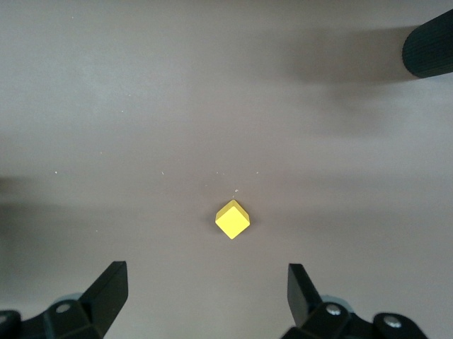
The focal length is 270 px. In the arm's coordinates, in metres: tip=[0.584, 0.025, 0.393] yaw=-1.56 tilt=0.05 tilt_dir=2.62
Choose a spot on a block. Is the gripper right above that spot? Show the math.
Block: at (233, 219)
Spot straight below the gripper: (225, 169)
Gap right in the image ≈ 0.014 m
Gap up in the image ≈ -0.090 m
Image right, in the arm's axes = (cos(yaw), sin(yaw)) = (cos(-1.56), sin(-1.56)) = (0.011, -1.000)
Image up, in the arm's axes = (-sin(yaw), cos(yaw)) = (1.000, 0.011)
Move = gap right * image right + gap up * image up = 0.014 * (0.011, -1.000) + (-0.090) * (1.000, 0.011) = (-0.090, -0.015) m
New position = tip + move = (0.584, 0.025) + (-0.090, -0.015) = (0.494, 0.010) m
Distance to move = sqrt((-0.090)^2 + (-0.015)^2) = 0.091 m
Lined up (within 0.02 m)? 0.091 >= 0.02, so no
